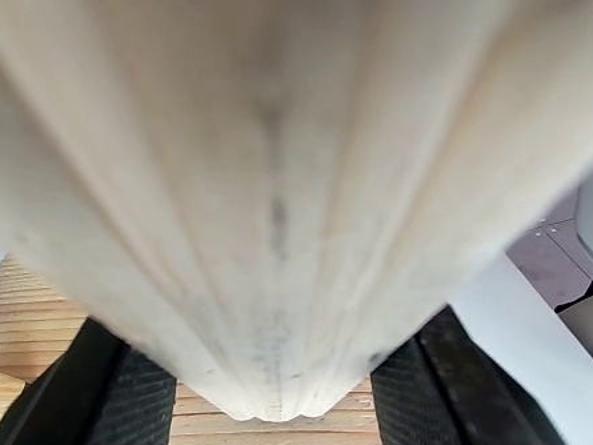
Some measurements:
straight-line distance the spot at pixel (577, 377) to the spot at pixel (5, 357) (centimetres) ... 25.9
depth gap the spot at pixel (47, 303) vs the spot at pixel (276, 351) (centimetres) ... 13.3
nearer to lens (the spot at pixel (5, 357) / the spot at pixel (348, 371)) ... spot at pixel (348, 371)
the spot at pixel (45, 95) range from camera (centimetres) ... 3.5
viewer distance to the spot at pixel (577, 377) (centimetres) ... 18.4
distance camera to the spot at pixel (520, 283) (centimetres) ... 22.2
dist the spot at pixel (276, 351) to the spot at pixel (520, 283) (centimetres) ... 19.9
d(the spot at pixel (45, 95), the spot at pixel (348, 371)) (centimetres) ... 6.3
